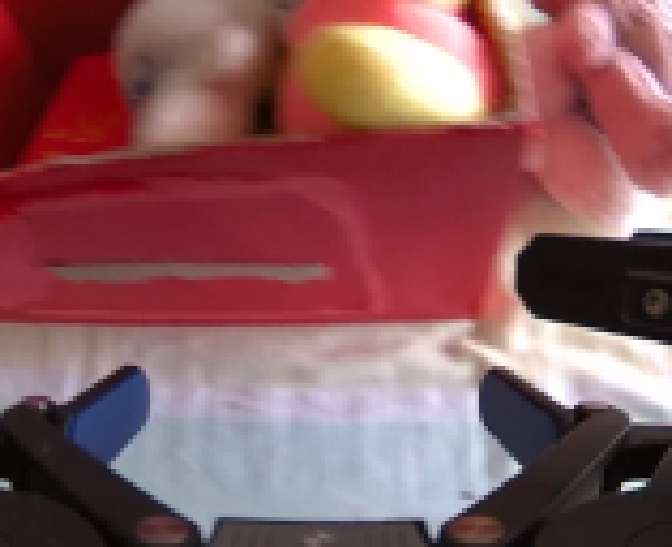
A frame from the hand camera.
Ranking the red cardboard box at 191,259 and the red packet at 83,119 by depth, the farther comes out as the red packet.
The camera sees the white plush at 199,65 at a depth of 7.5 in.
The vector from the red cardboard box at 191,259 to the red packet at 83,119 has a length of 5.7 in.
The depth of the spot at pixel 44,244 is 7.4 in.
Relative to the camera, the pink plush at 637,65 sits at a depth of 7.6 in.
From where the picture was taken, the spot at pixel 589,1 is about 8.2 in away.
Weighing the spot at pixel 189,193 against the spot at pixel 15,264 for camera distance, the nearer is the spot at pixel 189,193.
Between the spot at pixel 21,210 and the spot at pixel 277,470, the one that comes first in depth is the spot at pixel 21,210.
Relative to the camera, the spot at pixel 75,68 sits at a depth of 11.8 in.
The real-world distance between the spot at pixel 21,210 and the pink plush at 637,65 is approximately 9.9 in.
